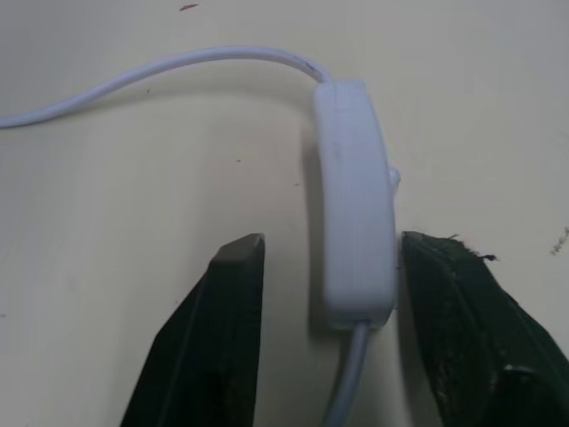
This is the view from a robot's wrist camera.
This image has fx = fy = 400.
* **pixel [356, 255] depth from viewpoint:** 7.9 centimetres
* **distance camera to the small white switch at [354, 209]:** 8.2 centimetres
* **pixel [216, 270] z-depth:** 9.6 centimetres
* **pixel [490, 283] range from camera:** 7.4 centimetres
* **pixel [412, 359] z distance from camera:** 8.9 centimetres
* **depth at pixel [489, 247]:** 10.0 centimetres
